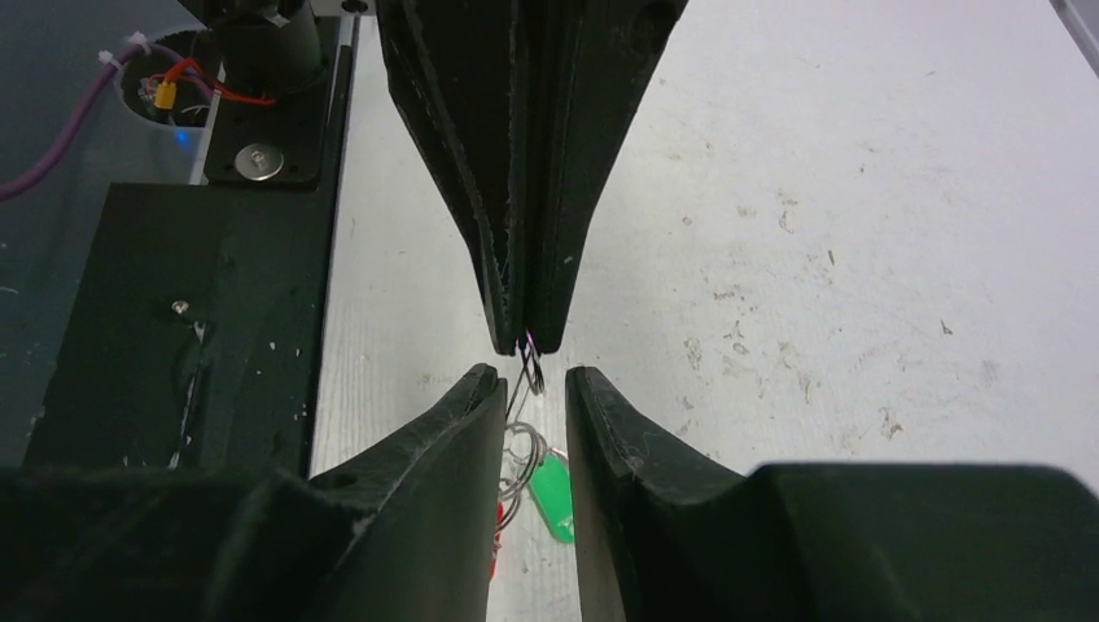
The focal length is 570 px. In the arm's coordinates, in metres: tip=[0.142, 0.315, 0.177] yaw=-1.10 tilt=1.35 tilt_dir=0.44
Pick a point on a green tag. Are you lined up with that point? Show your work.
Green tag: at (551, 485)
Where the gripper would land if it went straight down: (534, 379)
Error right in the image ~ 0.030 m
Error up in the image ~ 0.004 m
Image right, in the arm's axes = (cos(yaw), sin(yaw)) = (cos(-1.10), sin(-1.10)) = (0.454, -0.891)
Image up, in the arm's axes = (-sin(yaw), cos(yaw)) = (0.891, 0.454)
Move = error right * image right + error up * image up = 0.030 * (0.454, -0.891) + 0.004 * (0.891, 0.454) = (0.017, -0.025) m
New position = tip + move = (0.142, 0.315) + (0.017, -0.025) = (0.159, 0.290) m
Length of the move = sqrt(0.017**2 + (-0.025)**2) = 0.030 m
Lined up (within 0.02 m)? 0.030 >= 0.02, so no
